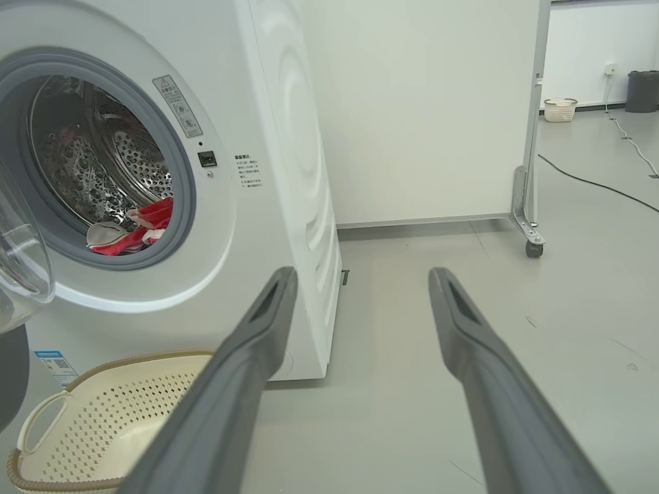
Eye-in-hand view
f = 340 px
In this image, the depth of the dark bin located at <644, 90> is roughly 226 cm.
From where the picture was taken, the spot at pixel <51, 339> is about 64 cm away.
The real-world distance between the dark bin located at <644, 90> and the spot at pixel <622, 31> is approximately 50 cm.
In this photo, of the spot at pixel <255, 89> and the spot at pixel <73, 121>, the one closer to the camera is the spot at pixel <255, 89>.
